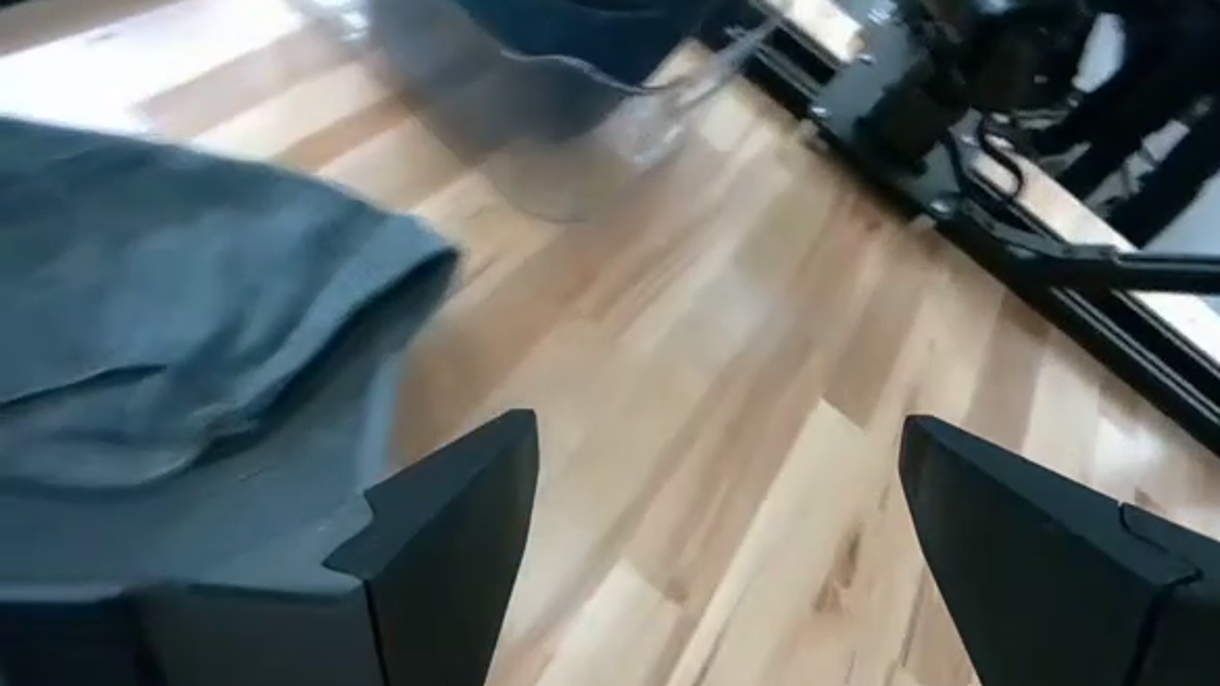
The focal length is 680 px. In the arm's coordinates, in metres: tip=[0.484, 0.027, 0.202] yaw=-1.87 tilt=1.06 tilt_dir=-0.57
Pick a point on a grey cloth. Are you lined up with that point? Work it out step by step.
Grey cloth: pixel (201, 270)
Spot straight below the gripper: (483, 667)
Error right in the image ≈ -0.138 m
Error up in the image ≈ 0.130 m
Image right, in the arm's axes = (cos(yaw), sin(yaw)) = (cos(-1.87), sin(-1.87)) = (-0.295, -0.956)
Image up, in the arm's axes = (-sin(yaw), cos(yaw)) = (0.956, -0.295)
Move = error right * image right + error up * image up = -0.138 * (-0.295, -0.956) + 0.130 * (0.956, -0.295) = (0.165, 0.094) m
New position = tip + move = (0.484, 0.027) + (0.165, 0.094) = (0.649, 0.121) m
Length of the move = sqrt(0.165^2 + 0.094^2) = 0.190 m
Lined up (within 0.02 m)? 0.190 >= 0.02, so no
